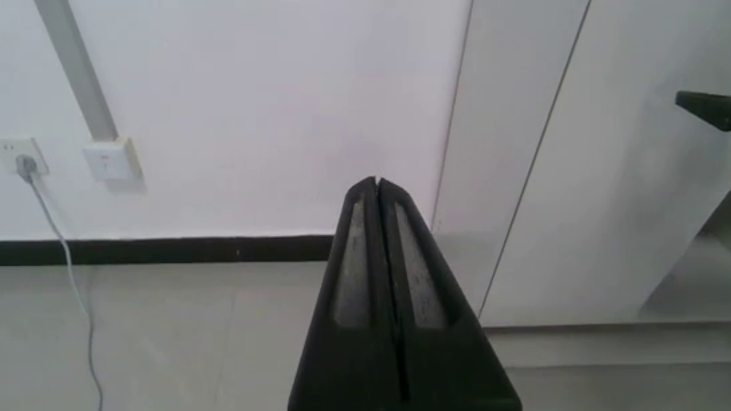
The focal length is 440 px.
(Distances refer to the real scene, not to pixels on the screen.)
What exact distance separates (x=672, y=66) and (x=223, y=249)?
599 mm

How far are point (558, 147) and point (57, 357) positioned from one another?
68.6 centimetres

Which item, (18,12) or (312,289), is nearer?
(18,12)

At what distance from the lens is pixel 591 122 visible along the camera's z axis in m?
0.366

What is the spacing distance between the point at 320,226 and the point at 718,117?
0.503 meters

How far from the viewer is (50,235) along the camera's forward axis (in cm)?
64.3

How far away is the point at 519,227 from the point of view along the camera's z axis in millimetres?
436

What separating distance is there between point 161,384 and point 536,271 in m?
0.500

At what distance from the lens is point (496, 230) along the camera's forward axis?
0.457 meters

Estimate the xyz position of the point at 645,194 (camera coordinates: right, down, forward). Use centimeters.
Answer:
(26.4, -1.1, 42.8)

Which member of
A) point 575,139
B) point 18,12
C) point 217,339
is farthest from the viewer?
point 217,339

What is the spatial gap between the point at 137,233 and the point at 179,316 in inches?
5.75

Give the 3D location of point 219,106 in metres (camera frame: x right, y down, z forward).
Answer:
(-0.189, -0.126, 0.552)

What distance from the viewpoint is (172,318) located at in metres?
0.634

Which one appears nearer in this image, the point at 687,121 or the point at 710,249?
the point at 687,121

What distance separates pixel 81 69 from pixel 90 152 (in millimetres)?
109

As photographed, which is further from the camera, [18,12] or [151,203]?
[151,203]

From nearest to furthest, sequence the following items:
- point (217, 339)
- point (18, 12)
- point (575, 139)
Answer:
point (575, 139) → point (18, 12) → point (217, 339)

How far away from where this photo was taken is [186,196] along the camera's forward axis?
2.062 ft

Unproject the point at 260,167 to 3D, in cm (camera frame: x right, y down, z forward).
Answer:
(-15.2, -5.4, 61.2)

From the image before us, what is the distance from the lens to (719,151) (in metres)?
0.403

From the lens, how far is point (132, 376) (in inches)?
22.57

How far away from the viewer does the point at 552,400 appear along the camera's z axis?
1.954 ft
